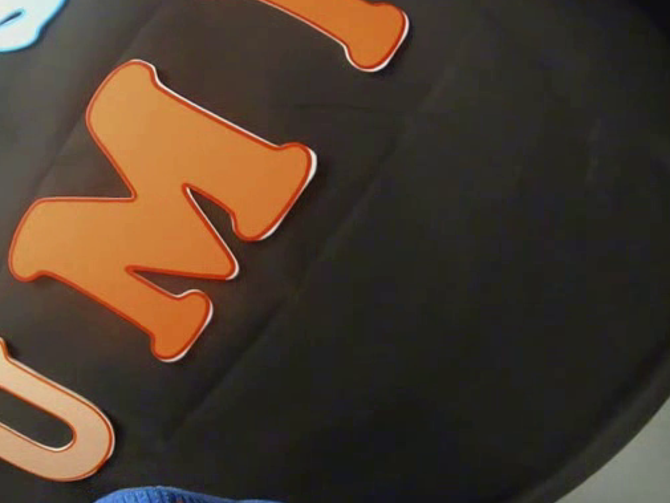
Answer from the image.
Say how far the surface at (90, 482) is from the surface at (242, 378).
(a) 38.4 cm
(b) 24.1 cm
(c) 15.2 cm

a

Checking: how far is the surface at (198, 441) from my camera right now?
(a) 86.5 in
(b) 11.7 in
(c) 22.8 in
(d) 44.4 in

c

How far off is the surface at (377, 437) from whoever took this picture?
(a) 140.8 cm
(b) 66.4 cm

b

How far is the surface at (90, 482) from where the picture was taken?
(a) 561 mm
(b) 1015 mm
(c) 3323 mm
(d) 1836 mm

a

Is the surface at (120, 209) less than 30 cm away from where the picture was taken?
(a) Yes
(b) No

b

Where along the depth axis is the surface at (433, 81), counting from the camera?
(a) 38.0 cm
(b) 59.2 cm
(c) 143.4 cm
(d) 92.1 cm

b

